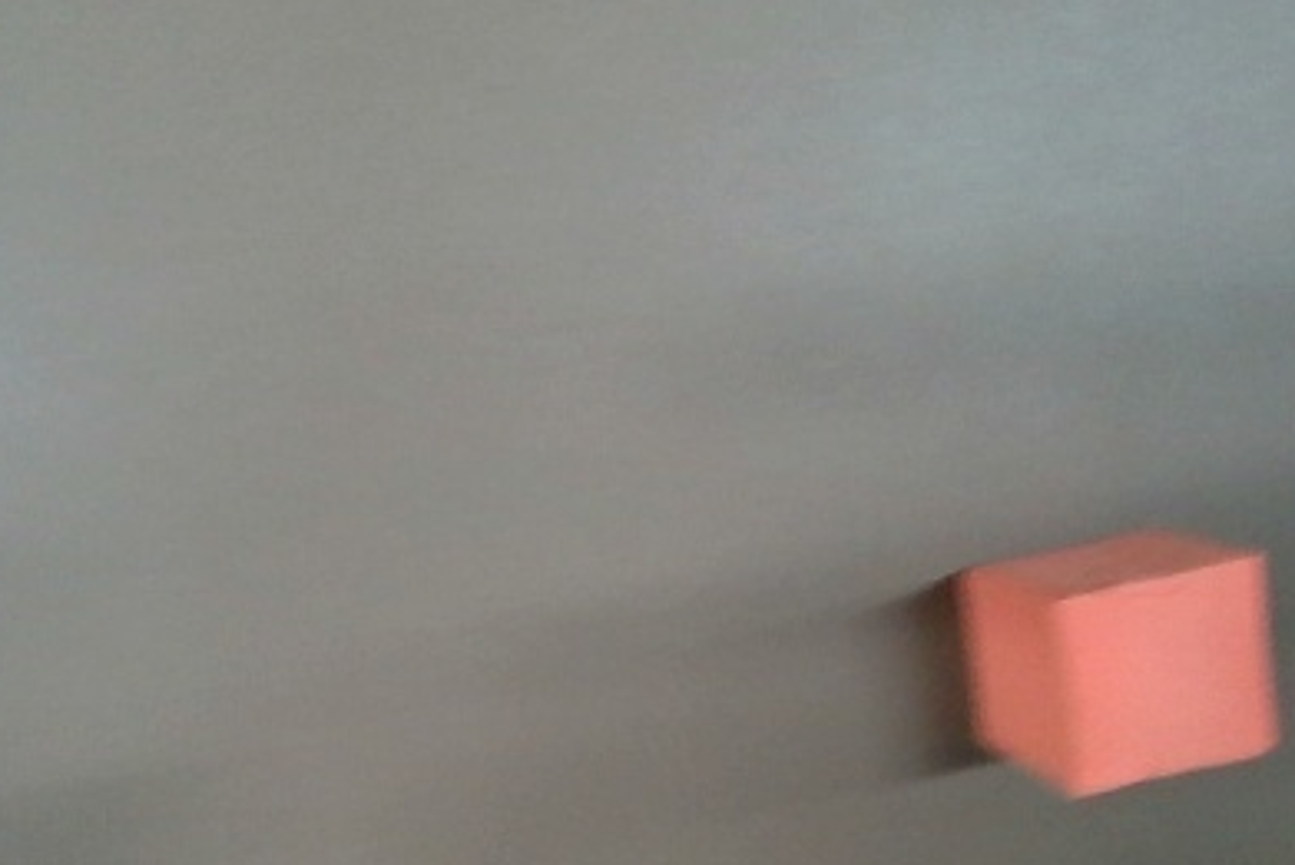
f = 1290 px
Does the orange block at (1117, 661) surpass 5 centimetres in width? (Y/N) Y
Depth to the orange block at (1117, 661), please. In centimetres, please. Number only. 36.7
